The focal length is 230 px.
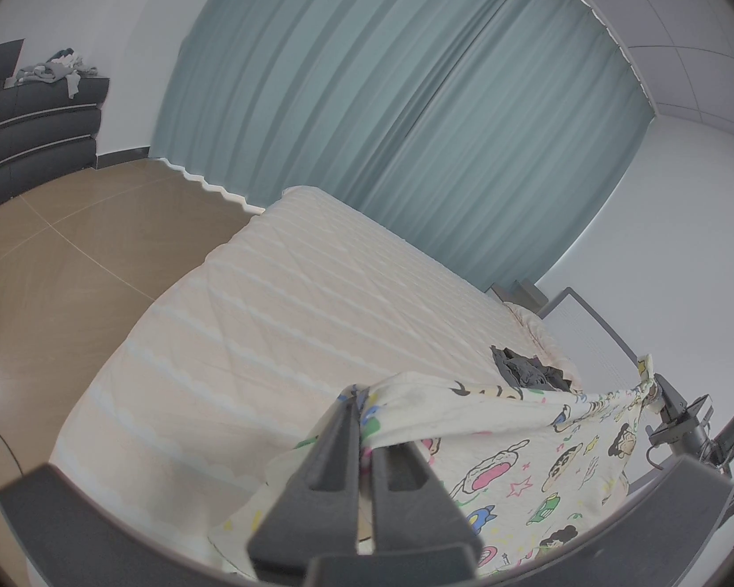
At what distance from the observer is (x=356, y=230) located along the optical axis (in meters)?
0.92

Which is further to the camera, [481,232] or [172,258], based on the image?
[481,232]

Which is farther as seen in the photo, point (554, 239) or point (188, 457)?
point (554, 239)

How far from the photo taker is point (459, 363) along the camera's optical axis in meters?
0.59

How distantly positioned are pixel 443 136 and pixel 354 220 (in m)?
0.83

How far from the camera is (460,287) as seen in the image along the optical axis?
119.0 cm

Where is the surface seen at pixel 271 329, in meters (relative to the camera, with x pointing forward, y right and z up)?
(0.346, -0.152, -0.059)

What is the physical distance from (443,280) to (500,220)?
0.87 m

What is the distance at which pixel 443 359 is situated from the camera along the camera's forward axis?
0.56 metres

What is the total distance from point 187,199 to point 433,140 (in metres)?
1.56

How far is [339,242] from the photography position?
733 mm

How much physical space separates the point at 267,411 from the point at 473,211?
5.437 ft

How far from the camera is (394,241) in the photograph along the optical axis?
43.58 inches

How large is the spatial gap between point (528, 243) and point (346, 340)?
6.129 feet

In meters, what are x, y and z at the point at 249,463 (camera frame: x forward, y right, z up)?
(0.195, -0.123, -0.183)

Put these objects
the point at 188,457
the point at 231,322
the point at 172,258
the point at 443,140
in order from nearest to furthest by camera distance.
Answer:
the point at 188,457 < the point at 231,322 < the point at 172,258 < the point at 443,140

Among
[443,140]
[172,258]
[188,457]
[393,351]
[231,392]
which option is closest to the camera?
[188,457]

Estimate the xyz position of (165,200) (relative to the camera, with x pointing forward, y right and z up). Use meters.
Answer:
(0.985, -1.161, 0.524)

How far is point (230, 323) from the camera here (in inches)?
12.17

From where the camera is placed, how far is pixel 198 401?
0.687ft

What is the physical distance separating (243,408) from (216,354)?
0.08 metres

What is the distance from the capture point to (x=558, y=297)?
1543 mm

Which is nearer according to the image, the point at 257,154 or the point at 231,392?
the point at 231,392
